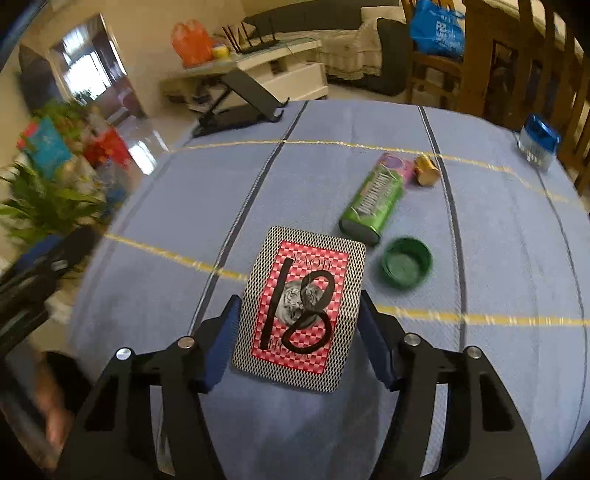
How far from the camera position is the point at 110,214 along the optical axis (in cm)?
81.3

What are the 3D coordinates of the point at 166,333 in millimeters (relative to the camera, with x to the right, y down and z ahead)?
(-92, 67, 130)

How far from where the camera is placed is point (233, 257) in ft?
0.513

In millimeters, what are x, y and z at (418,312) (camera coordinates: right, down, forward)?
(69, 42, 111)

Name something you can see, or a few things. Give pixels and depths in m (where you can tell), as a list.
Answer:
- playing card [300, 310]: 0.106 m
- blue-lidded jar [538, 144]
- green tube [372, 199]: 0.143 m
- blue-clothed bench [497, 258]
- green bottle cap [405, 263]: 0.128 m

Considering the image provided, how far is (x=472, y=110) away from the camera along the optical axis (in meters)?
0.483

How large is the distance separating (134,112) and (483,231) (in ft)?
12.679

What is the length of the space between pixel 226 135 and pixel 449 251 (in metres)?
0.284

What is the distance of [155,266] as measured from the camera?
6.53 inches

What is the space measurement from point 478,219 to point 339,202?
0.116 meters

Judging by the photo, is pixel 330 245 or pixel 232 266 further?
pixel 232 266

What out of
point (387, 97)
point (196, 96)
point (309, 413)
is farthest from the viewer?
point (196, 96)

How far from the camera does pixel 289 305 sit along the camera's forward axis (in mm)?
108

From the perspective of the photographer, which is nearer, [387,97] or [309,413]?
[309,413]

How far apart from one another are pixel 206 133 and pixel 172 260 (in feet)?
0.699

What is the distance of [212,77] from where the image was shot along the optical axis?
1289 mm

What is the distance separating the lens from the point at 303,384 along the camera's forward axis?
0.099 m

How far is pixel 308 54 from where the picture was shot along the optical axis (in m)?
1.061
